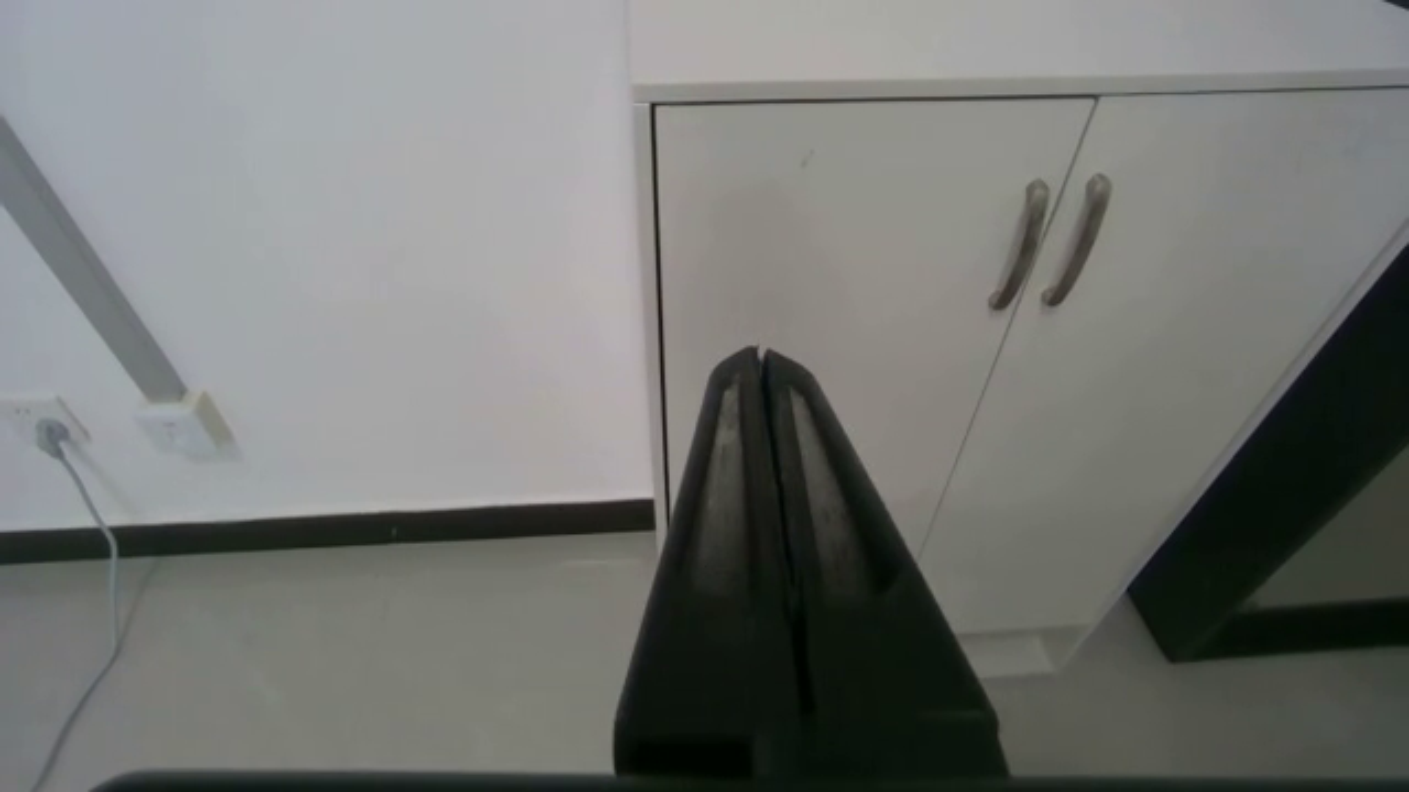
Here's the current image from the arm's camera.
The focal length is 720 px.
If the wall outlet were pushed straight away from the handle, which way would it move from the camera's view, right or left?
left
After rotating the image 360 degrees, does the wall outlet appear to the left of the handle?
yes
